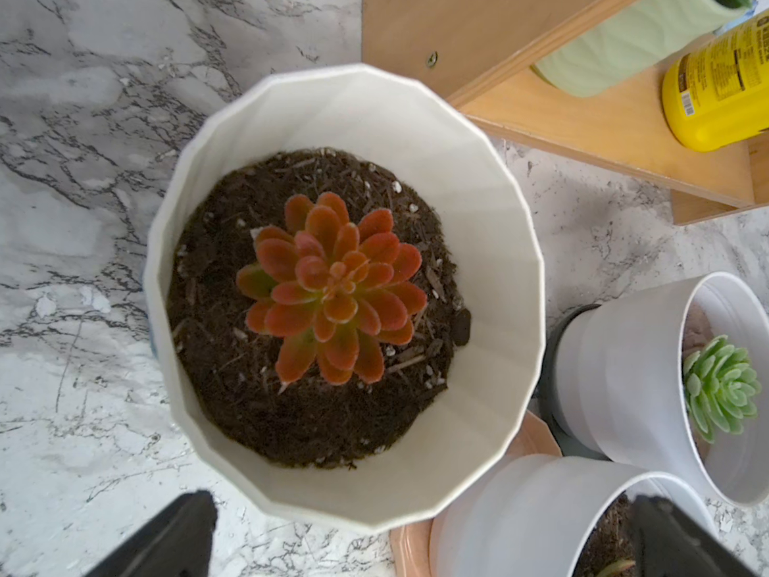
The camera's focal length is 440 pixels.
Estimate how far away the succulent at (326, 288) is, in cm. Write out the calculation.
Real size ≈ 6.3 cm
Edge pixels: (242, 292), (413, 285)
Apparent size = √((413 - 242)² + (292 - 285)²) = 171 px
Distance = focal length × real size / apparent size = 440 × 6.3 / 171 = 16.2 cm
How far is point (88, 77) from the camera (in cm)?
21.4
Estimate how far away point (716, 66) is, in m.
0.311
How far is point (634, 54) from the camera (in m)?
0.239
